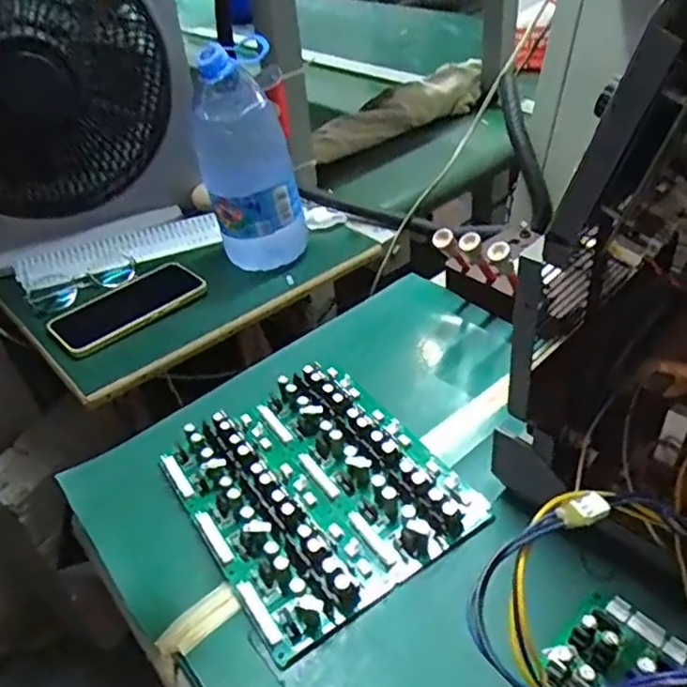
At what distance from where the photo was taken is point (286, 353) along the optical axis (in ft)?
1.938

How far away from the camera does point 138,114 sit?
839 millimetres

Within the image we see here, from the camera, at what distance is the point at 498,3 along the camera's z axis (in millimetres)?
1054

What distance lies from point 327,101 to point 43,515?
762 mm

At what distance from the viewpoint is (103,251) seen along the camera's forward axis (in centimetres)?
81.2

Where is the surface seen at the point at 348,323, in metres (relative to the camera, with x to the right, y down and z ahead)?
(0.005, -0.020, 0.630)

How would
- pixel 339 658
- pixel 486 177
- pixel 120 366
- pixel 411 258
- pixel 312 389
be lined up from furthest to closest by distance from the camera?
pixel 486 177, pixel 411 258, pixel 120 366, pixel 312 389, pixel 339 658

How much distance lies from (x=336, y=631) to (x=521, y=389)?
0.613ft

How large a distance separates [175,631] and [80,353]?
1.143 ft

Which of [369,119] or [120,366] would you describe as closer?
[120,366]

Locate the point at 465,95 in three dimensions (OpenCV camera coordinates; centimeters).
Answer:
(21.2, -43.0, 110.6)

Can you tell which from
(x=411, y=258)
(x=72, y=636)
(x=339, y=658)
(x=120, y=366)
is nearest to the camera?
(x=339, y=658)

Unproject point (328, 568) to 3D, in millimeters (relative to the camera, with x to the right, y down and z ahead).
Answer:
(-9, 144, 409)

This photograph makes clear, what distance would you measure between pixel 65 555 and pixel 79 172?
573mm

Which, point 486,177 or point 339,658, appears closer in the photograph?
point 339,658

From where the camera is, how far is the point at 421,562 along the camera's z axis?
42.2 cm

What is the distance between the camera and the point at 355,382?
1.846ft

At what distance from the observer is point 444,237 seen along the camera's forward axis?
0.592 meters

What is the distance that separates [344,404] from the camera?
520 millimetres

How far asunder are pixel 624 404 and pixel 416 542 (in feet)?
0.540

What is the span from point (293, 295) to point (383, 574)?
0.374m

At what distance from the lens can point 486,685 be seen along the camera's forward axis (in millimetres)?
358

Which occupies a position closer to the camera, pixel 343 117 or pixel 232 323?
pixel 232 323
